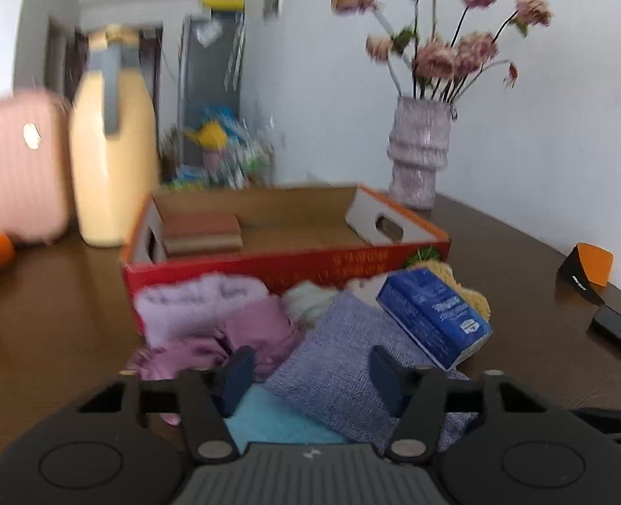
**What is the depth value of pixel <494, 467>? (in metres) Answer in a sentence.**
The camera is 0.05 metres from pixel <494, 467>.

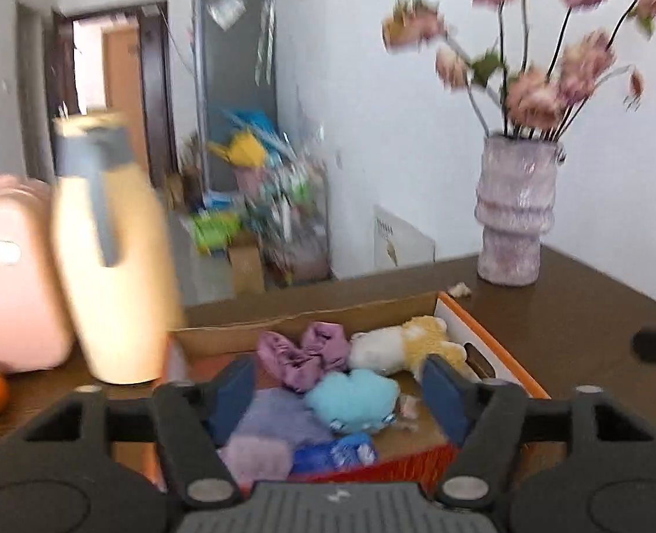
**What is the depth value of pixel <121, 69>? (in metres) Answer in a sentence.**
The camera is 4.01 metres from pixel <121, 69>.

